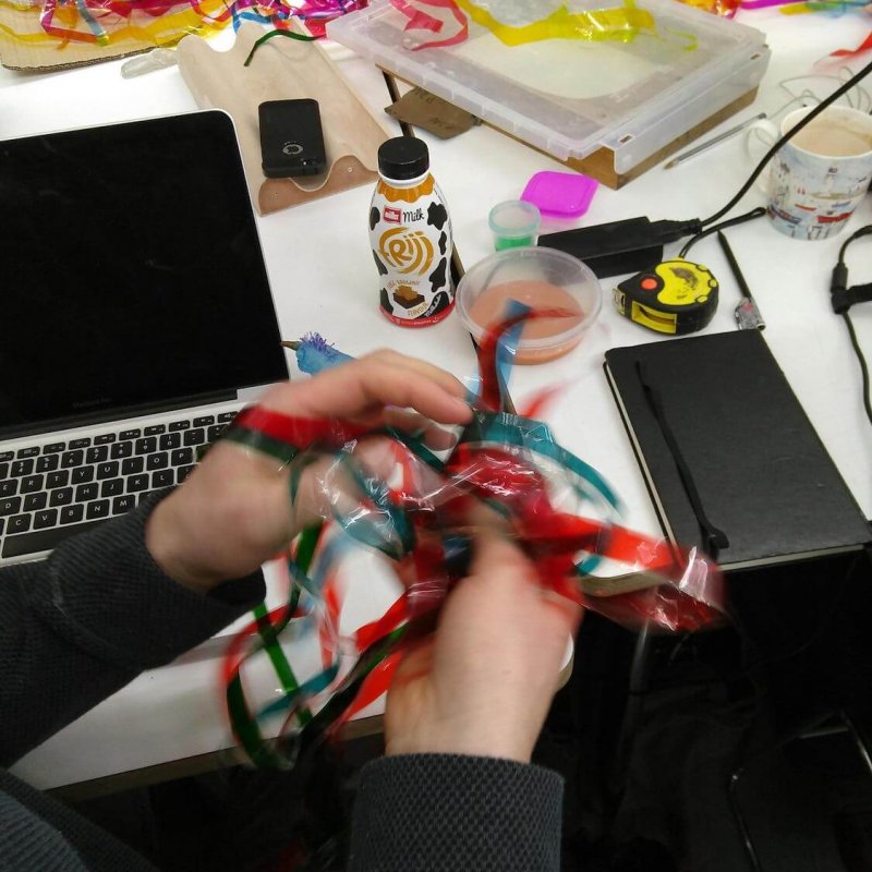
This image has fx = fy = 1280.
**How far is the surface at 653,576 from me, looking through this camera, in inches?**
34.6 in or so.

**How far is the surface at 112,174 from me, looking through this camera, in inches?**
35.7 in or so.

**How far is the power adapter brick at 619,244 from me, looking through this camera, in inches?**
42.4 in or so.

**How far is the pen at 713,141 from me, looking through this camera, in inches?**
47.2 in or so.

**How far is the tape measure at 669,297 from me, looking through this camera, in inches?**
40.4 in or so.

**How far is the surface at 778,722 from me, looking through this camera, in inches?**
49.8 in or so.

